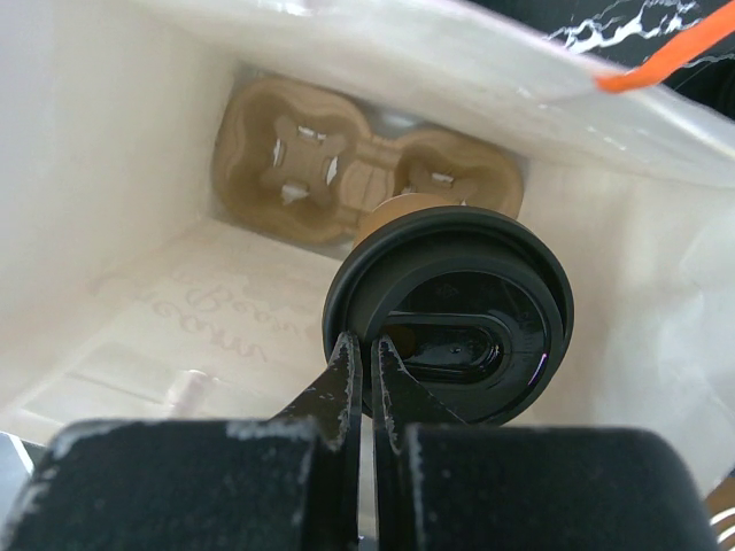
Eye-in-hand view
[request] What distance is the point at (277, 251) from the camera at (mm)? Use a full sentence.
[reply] The range from the camera to the point at (277, 251) is 327 mm.
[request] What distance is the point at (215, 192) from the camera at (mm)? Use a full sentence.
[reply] The range from the camera to the point at (215, 192) is 350 mm.
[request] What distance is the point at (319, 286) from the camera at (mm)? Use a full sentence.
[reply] The range from the camera to the point at (319, 286) is 289 mm.
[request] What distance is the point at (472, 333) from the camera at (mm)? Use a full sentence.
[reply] The range from the camera to the point at (472, 333) is 149 mm.
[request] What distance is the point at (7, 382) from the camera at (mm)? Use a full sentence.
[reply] The range from the camera to the point at (7, 382) is 136 mm.
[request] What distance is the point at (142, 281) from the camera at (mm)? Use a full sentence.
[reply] The range from the camera to the point at (142, 281) is 225 mm.
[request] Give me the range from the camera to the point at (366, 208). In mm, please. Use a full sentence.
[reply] In this image, the depth of the point at (366, 208) is roughly 328 mm.
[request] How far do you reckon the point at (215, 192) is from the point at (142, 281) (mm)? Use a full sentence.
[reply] The distance from the point at (215, 192) to the point at (142, 281) is 144 mm.
